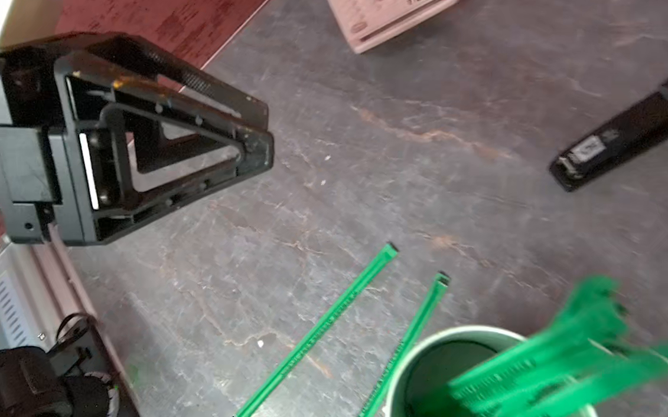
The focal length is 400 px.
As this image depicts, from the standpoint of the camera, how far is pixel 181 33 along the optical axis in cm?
57.7

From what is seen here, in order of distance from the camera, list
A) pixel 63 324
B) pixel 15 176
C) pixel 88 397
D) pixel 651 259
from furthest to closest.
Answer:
1. pixel 63 324
2. pixel 88 397
3. pixel 651 259
4. pixel 15 176

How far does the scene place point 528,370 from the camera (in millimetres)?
218

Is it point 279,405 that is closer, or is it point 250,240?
point 279,405

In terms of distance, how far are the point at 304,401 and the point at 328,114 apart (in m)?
0.306

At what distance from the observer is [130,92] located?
5.49 inches

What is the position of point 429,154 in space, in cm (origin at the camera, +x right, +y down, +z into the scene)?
(10.0, -5.3, 44.3)

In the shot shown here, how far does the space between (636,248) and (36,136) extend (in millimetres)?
438

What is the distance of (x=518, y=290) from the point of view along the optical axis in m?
0.378

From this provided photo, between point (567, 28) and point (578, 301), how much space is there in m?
0.364

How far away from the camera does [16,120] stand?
0.130 meters

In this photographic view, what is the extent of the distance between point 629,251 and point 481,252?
11.9 cm

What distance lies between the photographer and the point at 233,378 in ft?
1.346

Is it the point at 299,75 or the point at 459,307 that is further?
the point at 299,75

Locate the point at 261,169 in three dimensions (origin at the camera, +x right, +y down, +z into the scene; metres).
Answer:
(-0.032, -0.015, 0.172)

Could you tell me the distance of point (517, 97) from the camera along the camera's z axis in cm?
44.1

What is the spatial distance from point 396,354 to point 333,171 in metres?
0.199

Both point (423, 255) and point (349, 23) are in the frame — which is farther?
point (349, 23)

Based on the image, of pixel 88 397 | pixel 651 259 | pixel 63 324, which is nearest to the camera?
pixel 651 259

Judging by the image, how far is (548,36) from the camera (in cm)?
45.5

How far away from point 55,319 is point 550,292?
577 millimetres

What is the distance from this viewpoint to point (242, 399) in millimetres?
401

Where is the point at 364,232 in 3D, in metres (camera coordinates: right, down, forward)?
(0.031, 0.025, 0.430)
